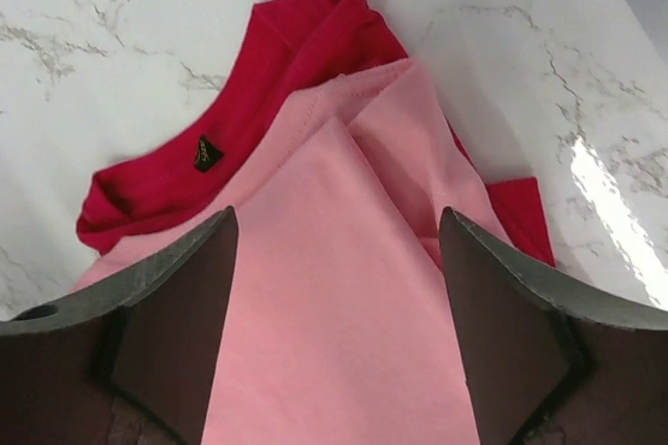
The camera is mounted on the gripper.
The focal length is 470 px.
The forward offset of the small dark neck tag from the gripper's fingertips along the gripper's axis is 0.08 m.
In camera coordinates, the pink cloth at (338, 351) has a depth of 0.20 m.
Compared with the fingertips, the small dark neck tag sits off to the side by 0.07 m left.
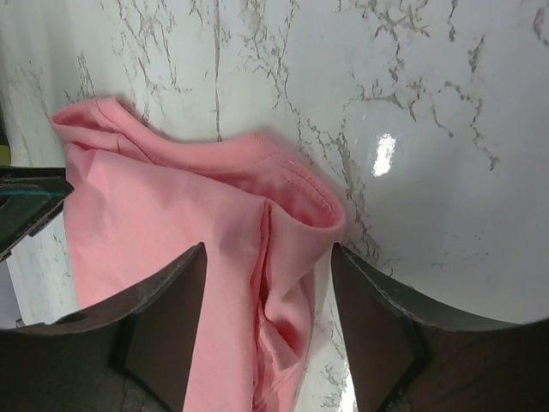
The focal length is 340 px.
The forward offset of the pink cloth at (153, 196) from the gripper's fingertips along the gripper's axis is 0.05 m.
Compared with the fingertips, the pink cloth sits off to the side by 0.07 m left.
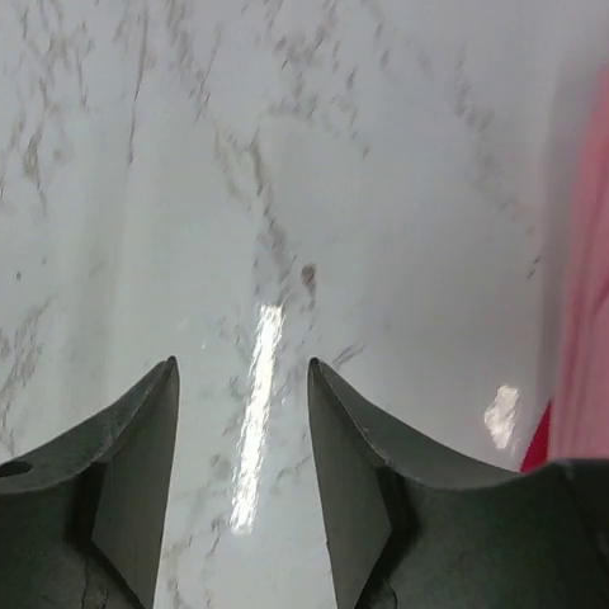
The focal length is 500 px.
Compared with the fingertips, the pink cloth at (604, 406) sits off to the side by 0.11 m right.
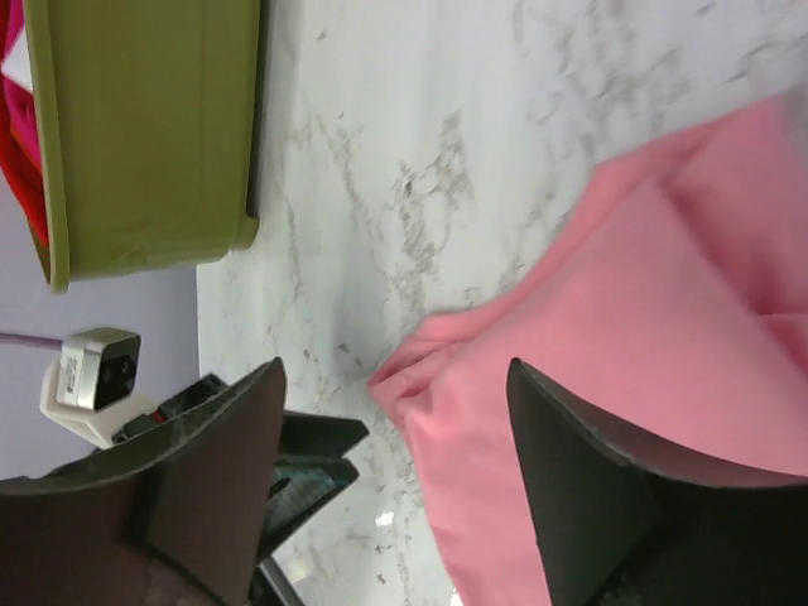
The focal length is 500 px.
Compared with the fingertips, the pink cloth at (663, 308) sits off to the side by 0.10 m right.
